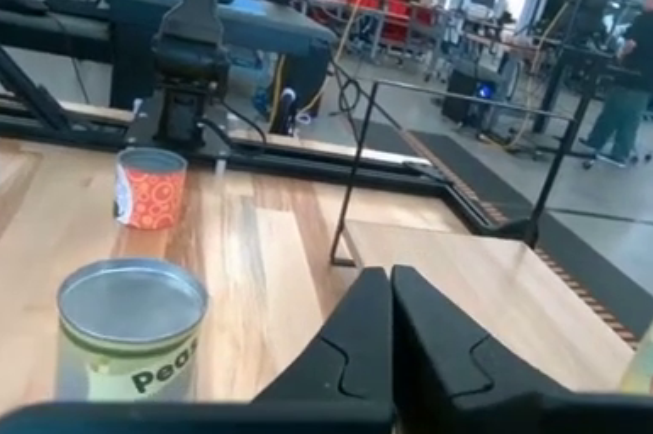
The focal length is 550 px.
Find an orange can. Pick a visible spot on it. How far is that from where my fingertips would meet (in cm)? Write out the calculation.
Where the fingertips would meet: at (381, 293), depth ~ 10.9 cm
Orange can: at (153, 189), depth ~ 50.6 cm
Ahead = object depth - fingertip depth = 50.6 - 10.9 = 39.7 cm
Right of the fingertips ~ -17.1 cm
Down from the fingertips ~ -2.8 cm
Straight-line distance = sqrt(ahead**2 + right**2 + down**2) = sqrt(39.7**2 + (-17.1)**2 + (-2.8)**2) = 43.3 cm
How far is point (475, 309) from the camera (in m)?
0.429
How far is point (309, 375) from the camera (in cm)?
6.3
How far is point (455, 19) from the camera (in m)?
4.524
